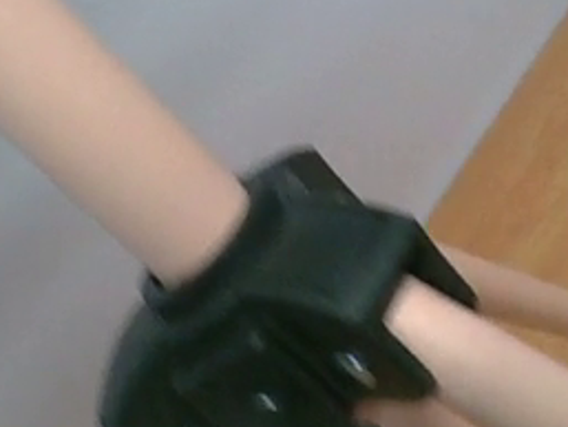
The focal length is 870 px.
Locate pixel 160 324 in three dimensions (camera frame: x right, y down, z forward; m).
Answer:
(-0.018, 0.016, 0.128)

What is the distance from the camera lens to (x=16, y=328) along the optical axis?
0.521 metres

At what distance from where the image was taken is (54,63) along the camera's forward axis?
11.2 cm

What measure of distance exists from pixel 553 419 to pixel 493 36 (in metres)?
0.651

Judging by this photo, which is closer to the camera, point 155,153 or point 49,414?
point 155,153

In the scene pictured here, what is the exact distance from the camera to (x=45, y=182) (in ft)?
1.746

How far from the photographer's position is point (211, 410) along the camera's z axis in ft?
0.404

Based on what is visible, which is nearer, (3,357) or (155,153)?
(155,153)

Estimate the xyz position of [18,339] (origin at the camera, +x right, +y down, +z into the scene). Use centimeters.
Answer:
(-16.1, 7.7, 52.2)

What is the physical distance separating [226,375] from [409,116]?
1.883 ft

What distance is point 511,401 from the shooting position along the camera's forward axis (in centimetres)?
10.9

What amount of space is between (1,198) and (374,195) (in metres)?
0.275

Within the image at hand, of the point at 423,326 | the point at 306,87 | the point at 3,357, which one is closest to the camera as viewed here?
the point at 423,326

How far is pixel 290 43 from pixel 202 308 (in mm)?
520

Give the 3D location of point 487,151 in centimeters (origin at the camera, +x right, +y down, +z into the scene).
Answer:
(16.1, -4.8, 68.6)

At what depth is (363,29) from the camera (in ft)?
2.149

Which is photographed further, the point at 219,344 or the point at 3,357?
the point at 3,357

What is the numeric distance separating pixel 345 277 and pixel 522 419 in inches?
1.13

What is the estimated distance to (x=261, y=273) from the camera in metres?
0.118

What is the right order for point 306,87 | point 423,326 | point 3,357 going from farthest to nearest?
1. point 306,87
2. point 3,357
3. point 423,326

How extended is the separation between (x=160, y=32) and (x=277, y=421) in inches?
19.12

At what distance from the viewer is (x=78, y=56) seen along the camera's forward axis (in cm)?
11.4

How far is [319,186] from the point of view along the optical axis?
0.139m
